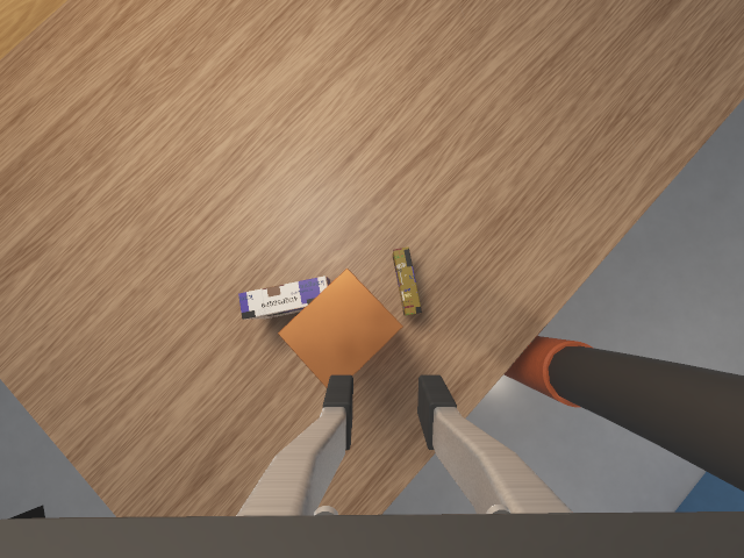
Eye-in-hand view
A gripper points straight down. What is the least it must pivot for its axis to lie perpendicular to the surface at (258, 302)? 0°
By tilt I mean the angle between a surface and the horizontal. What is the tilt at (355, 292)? 0°
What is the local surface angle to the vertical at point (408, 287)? 89°
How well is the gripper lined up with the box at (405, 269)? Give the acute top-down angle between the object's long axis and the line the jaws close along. 79°
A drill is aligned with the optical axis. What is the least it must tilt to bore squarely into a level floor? 7°
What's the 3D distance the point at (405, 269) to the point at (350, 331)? 175 millimeters
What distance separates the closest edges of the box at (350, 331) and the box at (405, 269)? 17 millimeters
